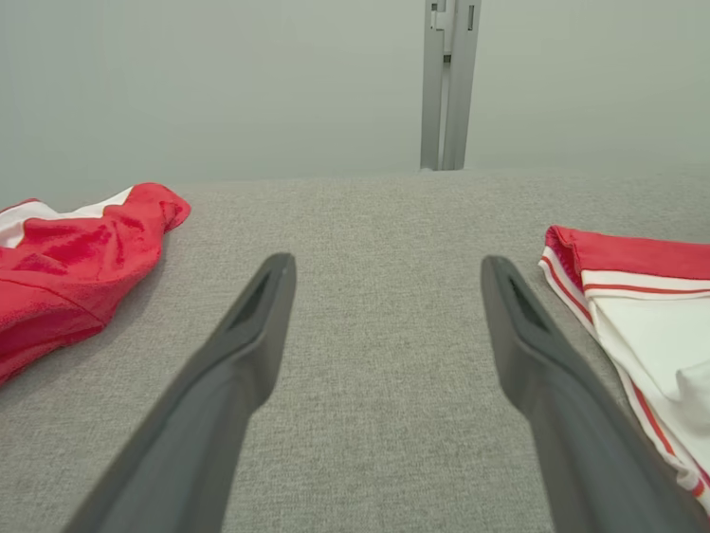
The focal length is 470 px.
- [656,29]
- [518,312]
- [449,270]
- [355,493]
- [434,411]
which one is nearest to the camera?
[518,312]

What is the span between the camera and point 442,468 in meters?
0.211

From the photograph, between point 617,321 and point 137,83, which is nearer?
point 617,321

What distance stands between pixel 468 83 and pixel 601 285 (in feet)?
1.839

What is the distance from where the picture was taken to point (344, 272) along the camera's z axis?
1.065ft

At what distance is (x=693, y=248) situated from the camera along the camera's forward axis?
0.943 ft

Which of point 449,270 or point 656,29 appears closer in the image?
point 449,270

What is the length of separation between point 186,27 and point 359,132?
30.3 centimetres

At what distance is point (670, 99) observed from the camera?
30.12 inches

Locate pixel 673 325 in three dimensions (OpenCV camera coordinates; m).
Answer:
(0.169, 0.032, 0.239)

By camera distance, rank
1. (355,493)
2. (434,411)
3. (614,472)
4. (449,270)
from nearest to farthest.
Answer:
(614,472) < (355,493) < (434,411) < (449,270)

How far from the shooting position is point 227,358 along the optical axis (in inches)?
3.05

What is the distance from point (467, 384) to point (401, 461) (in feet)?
0.180

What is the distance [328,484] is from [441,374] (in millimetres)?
81

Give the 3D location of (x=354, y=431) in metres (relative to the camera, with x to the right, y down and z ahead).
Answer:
(0.000, 0.079, 0.228)

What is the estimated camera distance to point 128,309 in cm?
30.4

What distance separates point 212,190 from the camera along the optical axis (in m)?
0.469

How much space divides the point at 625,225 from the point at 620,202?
0.049 metres

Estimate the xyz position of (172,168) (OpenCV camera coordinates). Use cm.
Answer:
(-30.9, -16.7, 78.9)

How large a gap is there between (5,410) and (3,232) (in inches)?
6.77

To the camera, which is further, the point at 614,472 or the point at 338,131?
the point at 338,131

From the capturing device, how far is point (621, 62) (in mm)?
724

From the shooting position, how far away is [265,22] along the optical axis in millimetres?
672
